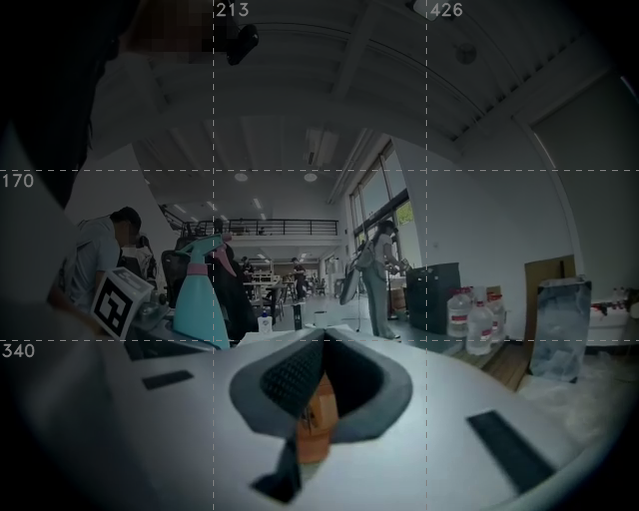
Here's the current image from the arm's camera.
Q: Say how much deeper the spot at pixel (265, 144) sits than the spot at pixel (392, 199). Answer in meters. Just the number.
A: 1.16
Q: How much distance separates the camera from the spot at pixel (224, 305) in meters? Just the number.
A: 1.09
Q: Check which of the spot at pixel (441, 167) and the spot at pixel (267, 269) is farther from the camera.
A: spot at pixel (267, 269)
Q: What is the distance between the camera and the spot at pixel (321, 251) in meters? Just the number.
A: 7.14
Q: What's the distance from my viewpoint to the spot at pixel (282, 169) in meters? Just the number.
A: 6.07
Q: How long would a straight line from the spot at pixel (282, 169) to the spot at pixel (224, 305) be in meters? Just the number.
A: 6.63
